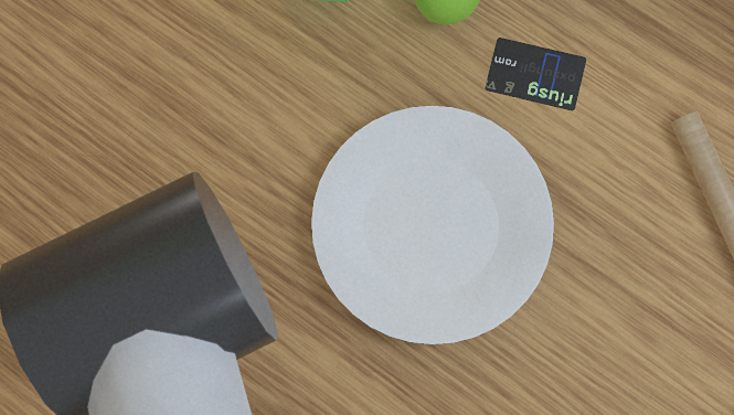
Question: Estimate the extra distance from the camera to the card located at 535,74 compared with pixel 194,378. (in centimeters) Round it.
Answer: approx. 41 cm

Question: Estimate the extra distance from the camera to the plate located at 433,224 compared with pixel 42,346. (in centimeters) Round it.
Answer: approx. 39 cm

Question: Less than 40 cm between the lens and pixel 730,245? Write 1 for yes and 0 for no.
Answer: 0

